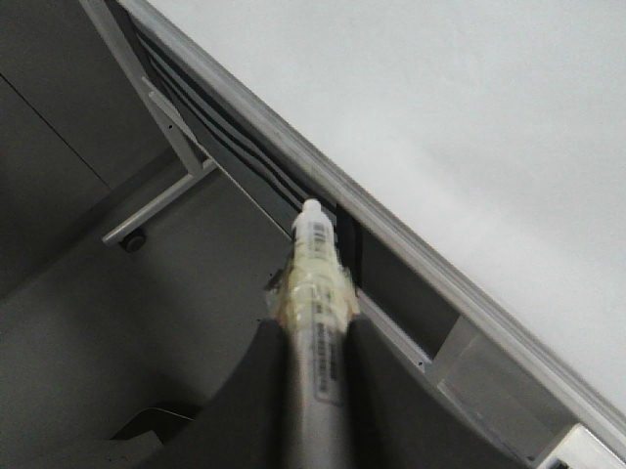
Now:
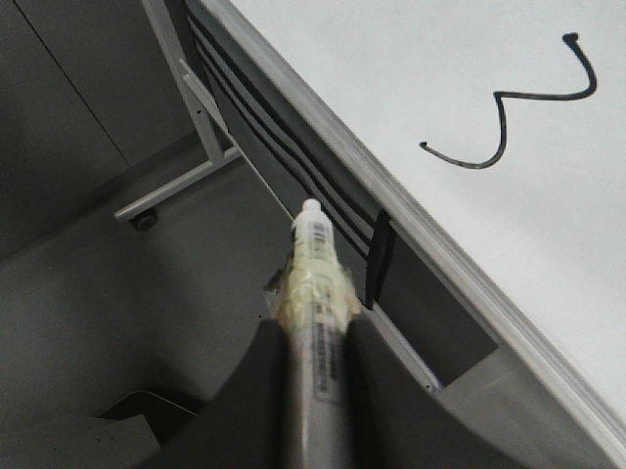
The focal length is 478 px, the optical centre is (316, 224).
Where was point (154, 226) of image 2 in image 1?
[143, 245]
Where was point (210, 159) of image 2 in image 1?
[190, 172]
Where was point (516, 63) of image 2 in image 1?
[416, 35]
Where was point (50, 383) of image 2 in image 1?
[59, 412]
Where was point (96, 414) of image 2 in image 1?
[108, 437]
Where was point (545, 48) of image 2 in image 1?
[438, 18]
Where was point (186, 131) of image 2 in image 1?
[162, 148]
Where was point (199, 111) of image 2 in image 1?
[170, 127]
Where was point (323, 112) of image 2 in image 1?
[259, 108]
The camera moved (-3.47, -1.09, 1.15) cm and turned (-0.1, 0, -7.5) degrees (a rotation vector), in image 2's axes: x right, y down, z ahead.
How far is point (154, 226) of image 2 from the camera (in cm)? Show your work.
In image 1: (143, 245)
Lens distortion: small
Corrected for the turn = (143, 245) rotated by (0.1, 0, 7.5) degrees = (142, 221)
Shift in x = 142 - 154 = -12 px
Pixels from centre = 142 - 316 = -174 px
Depth = (focal length · move right - pixels from centre · move ahead) / shift = (478 · (-3.47) - (-174) · 1.15) / (-12) = (-1658.66 - (-200.1)) / (-12) = -1458.56 / (-12) = 121.5 cm
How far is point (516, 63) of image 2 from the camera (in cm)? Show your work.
In image 1: (416, 35)
Lens distortion: small
Corrected for the turn = (416, 35) rotated by (0.1, 0, 7.5) degrees = (440, 49)
Shift in x = 440 - 516 = -76 px
Pixels from centre = 440 - 316 = 124 px
Depth = (focal length · move right - pixels from centre · move ahead) / shift = (478 · (-3.47) - 124 · 1.15) / (-76) = (-1658.66 - 142.6) / (-76) = -1801.26 / (-76) = 23.7 cm
